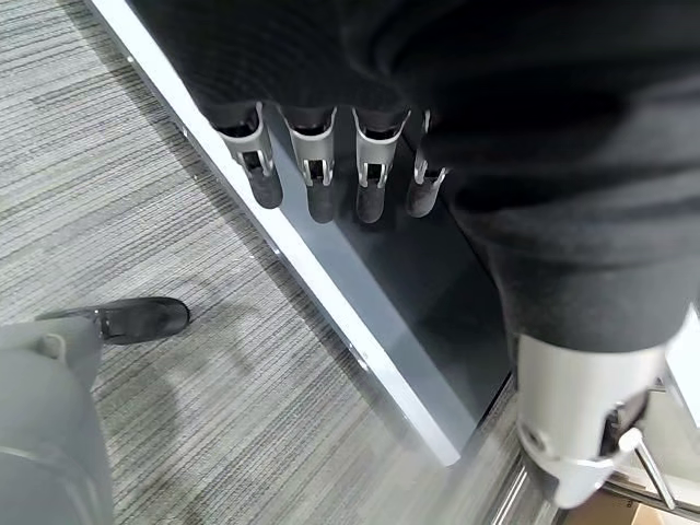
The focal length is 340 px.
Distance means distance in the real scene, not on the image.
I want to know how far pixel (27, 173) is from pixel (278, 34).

57.3cm

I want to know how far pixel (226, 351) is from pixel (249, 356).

3.5cm

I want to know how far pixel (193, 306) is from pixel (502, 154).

53.5cm

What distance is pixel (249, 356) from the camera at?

54.0cm

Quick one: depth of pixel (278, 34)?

6.0cm

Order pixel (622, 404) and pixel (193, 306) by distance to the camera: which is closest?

pixel (622, 404)

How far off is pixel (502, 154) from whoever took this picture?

5.3cm

